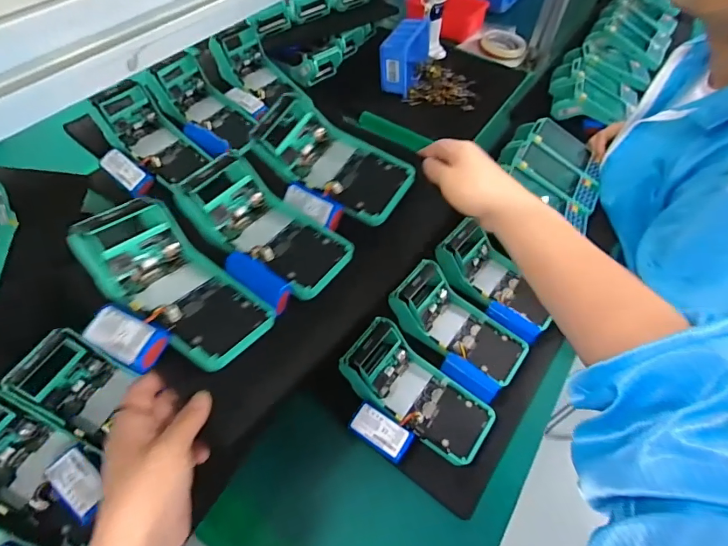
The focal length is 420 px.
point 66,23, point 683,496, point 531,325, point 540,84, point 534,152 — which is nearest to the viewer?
point 66,23

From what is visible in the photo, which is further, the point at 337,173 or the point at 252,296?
the point at 337,173

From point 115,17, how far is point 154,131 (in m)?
0.457

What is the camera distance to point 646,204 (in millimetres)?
577

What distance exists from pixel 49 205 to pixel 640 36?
128.9 centimetres

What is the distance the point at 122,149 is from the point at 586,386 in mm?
621

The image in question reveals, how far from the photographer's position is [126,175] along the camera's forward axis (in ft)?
1.877

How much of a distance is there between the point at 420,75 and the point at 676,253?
23.12 inches

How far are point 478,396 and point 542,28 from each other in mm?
848

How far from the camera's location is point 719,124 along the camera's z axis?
484 millimetres

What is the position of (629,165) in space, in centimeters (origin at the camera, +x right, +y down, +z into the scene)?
(38.7, -15.6, 61.1)

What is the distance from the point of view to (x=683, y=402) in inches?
10.94

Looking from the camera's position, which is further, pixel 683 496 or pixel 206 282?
pixel 206 282

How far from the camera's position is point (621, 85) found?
87.4 centimetres

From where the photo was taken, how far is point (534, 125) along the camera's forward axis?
2.406ft

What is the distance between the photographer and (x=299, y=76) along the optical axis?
84.2cm

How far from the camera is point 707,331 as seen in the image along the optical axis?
28.8 cm

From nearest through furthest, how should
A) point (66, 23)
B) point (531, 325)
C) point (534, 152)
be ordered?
point (66, 23), point (531, 325), point (534, 152)

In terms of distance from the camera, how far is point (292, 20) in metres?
0.861

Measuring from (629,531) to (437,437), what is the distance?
20.6cm

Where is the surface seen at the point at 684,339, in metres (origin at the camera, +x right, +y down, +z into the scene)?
(0.217, 0.045, 0.280)

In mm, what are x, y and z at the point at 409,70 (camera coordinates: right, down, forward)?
(92, -408, 861)

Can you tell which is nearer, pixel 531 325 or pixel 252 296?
pixel 252 296
